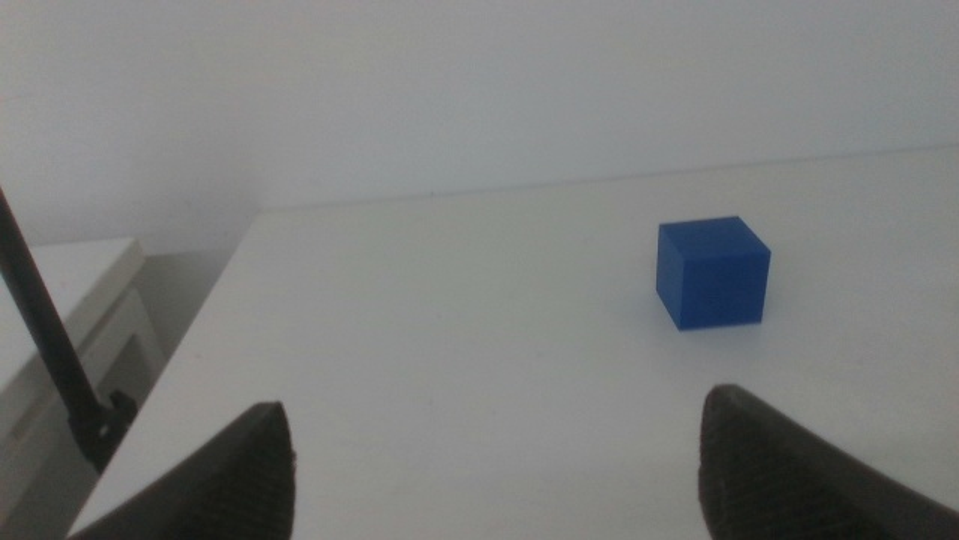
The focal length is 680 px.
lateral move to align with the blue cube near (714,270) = right by 128 mm
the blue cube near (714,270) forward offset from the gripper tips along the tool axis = 253 mm
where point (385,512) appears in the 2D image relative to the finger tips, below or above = below
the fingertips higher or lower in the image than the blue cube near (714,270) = lower
